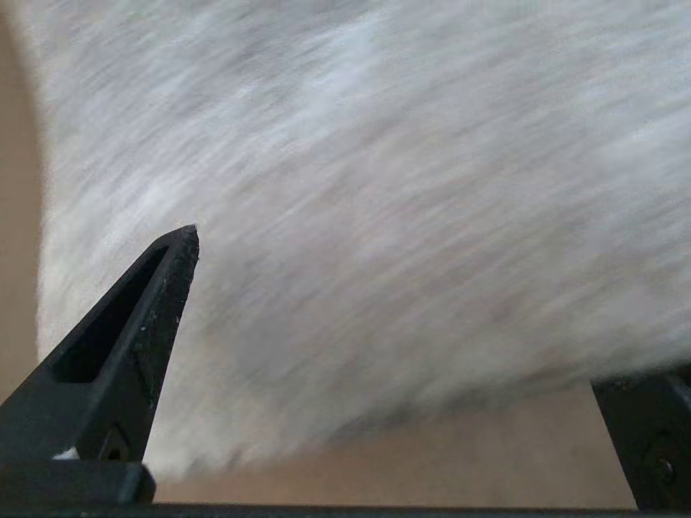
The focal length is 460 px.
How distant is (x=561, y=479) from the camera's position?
0.624 ft

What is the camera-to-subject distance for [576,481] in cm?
18.8

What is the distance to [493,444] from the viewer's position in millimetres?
203

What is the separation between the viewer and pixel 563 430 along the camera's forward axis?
0.188 meters
